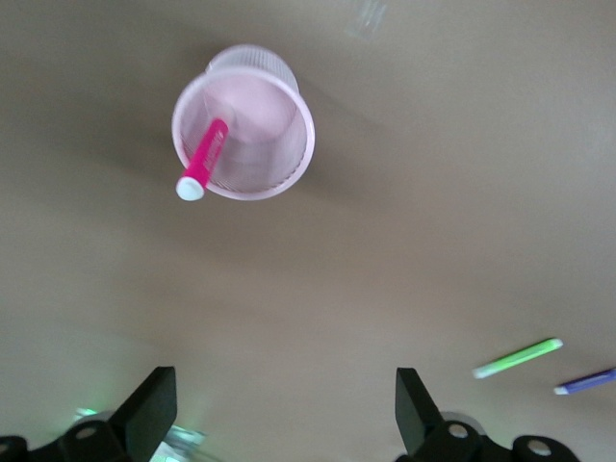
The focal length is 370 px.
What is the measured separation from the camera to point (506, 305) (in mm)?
509

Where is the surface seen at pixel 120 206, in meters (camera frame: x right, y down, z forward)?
(-0.188, -0.028, 0.368)

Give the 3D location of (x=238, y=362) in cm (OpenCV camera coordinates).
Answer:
(-10.6, 18.6, 54.4)

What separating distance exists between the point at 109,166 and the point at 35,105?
0.070 metres

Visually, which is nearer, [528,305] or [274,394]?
[528,305]

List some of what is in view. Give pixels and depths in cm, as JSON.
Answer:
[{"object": "pink marker", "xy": [202, 160], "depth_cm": 24.0}, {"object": "pink cup", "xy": [265, 116], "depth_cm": 31.3}]

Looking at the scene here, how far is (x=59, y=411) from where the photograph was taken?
0.589 m

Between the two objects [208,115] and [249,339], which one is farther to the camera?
[249,339]

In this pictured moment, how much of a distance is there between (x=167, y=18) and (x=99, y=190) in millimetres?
172

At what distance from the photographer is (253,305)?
47.0 cm

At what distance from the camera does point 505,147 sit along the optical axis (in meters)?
0.361

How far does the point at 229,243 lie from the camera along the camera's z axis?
407 millimetres

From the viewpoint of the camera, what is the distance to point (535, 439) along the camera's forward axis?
0.099 meters

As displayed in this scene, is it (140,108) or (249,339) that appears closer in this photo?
(140,108)

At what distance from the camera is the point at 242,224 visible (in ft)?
1.289

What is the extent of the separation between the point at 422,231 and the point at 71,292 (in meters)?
0.411

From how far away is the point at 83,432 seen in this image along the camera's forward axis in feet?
0.336

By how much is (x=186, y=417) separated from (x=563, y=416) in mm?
722
